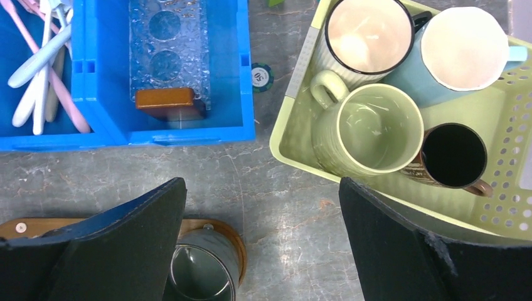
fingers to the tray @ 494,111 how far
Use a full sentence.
The Euclidean distance from the gripper fingertips to the tray @ 494,111 is 38.3 cm.
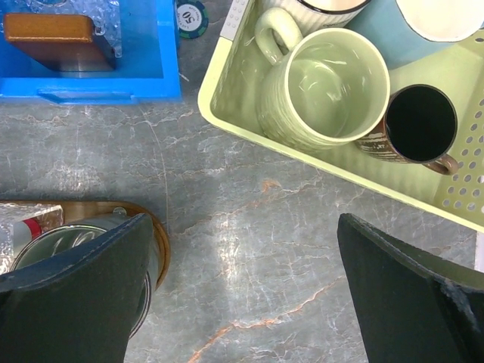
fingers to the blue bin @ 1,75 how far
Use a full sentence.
The Euclidean distance from the gripper fingertips to the blue bin @ 1,75 is 23.8 cm.
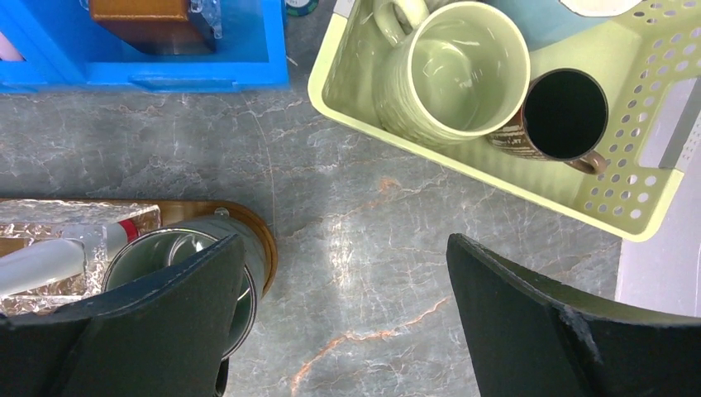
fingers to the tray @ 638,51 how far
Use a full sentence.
The Euclidean distance from the gripper fingertips to the tray @ 638,51 is 38.0 cm.
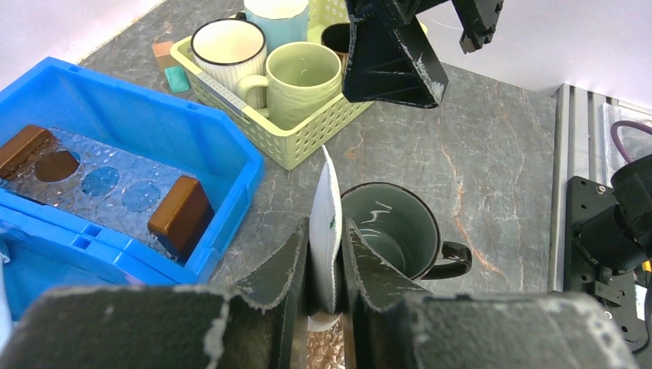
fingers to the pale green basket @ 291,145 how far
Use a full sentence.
The Euclidean distance from the gripper fingertips to the pale green basket is 23.5 cm.
